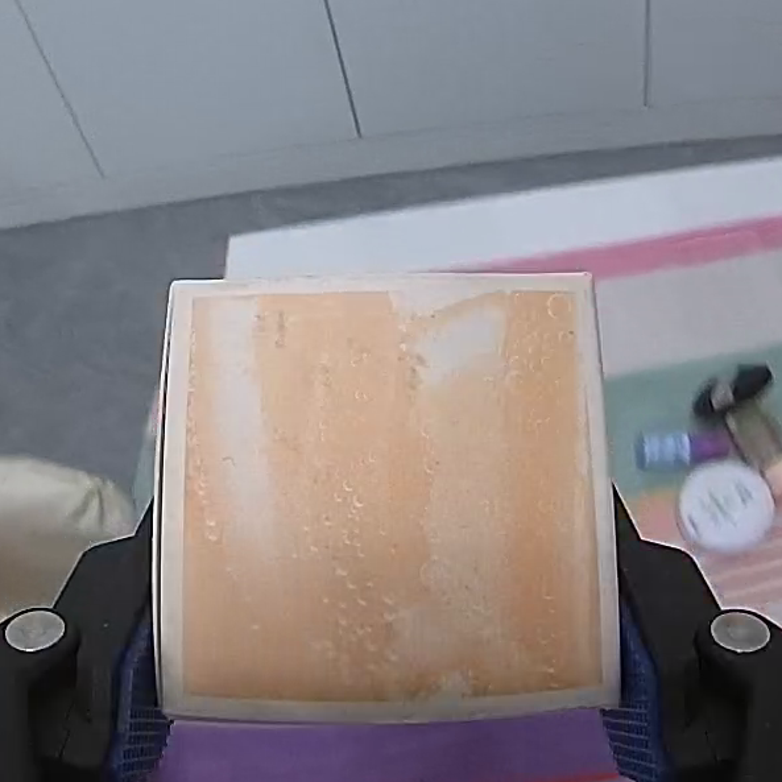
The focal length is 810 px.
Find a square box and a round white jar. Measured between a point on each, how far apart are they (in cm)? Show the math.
Square box: pixel (387, 503), depth ~ 8.5 cm
Round white jar: pixel (721, 511), depth ~ 42.1 cm
Difference across the image ~ 22.3 cm
Depth difference = 42.1 - 8.5 = 33.6 cm
Straight-line distance = sqrt(difference across the image**2 + depth difference**2) = sqrt(22.3**2 + 33.6**2) = 40.3 cm
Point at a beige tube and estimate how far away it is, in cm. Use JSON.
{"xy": [761, 442], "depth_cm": 44.1}
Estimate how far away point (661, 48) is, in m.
1.182
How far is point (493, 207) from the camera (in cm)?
63.9
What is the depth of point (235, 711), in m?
0.078
